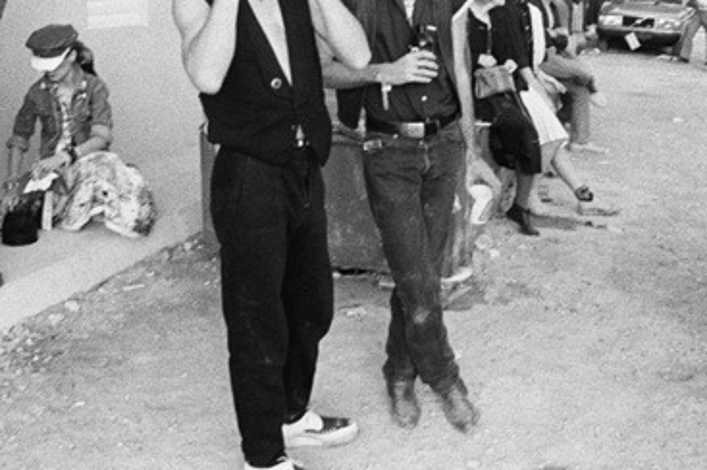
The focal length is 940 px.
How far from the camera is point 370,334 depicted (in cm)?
471

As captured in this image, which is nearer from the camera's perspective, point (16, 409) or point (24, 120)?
point (16, 409)

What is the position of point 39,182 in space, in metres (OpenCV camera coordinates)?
(-1.77, -0.31, 5.49)

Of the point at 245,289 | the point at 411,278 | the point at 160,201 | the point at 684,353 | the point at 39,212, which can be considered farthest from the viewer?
the point at 160,201

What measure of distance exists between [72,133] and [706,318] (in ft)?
12.4

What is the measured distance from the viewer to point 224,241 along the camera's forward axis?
3057mm

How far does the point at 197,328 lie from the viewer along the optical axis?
4.78m

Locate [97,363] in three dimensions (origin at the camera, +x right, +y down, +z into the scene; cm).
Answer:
(-115, 58, 444)

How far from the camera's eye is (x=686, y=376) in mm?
4163

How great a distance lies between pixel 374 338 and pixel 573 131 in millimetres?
5264

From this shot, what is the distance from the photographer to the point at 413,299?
3.64 m

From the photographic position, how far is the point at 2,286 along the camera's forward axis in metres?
4.82

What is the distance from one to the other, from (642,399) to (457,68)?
5.34 feet

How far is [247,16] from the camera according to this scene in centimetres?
290

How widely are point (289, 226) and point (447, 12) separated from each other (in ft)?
3.72

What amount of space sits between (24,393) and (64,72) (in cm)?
220

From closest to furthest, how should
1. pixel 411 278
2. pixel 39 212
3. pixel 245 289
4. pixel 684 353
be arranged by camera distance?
pixel 245 289 → pixel 411 278 → pixel 684 353 → pixel 39 212

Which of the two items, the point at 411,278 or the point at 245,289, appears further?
the point at 411,278

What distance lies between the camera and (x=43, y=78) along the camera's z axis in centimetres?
562

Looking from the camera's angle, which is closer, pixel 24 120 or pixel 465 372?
pixel 465 372

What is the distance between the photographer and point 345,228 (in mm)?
5326

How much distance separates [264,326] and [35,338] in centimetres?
208

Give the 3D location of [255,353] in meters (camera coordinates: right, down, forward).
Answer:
(-0.31, 0.38, 3.09)
